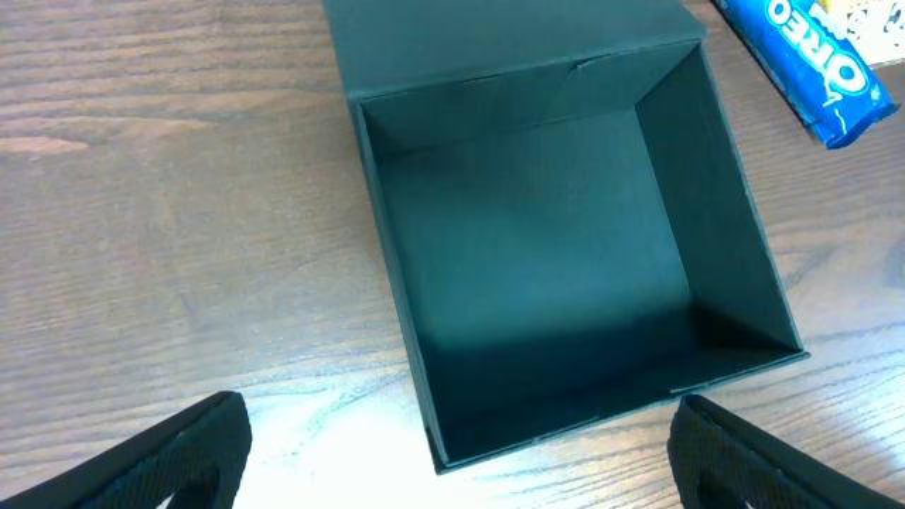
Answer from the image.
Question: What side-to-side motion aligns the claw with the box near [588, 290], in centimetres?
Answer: 8.9 centimetres to the right

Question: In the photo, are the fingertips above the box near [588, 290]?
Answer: no

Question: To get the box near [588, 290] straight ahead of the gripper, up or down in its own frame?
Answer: down

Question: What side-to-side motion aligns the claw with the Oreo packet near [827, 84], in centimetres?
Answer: 25.8 centimetres to the right

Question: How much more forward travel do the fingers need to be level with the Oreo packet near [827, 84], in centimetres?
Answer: around 26.4 centimetres

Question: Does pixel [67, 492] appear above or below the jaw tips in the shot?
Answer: below

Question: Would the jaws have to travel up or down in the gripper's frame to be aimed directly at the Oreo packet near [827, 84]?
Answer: up

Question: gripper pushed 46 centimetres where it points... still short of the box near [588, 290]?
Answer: no

